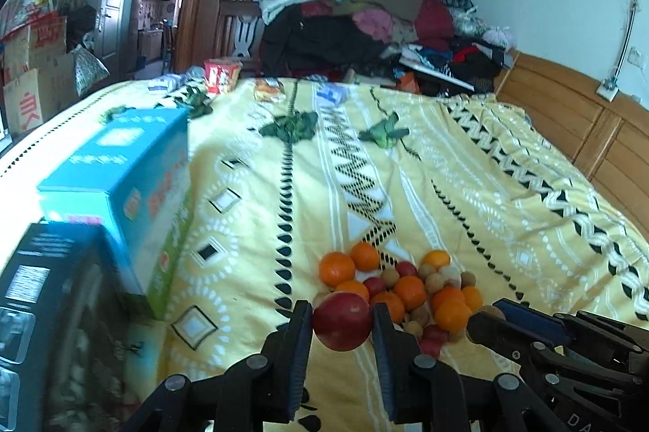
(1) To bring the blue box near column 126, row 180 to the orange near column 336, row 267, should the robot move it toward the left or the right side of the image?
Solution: Right.
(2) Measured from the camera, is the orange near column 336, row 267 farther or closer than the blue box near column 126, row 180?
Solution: Farther.
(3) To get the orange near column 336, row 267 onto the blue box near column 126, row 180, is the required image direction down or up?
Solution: Up.
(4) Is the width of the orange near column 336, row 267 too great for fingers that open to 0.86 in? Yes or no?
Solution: Yes.
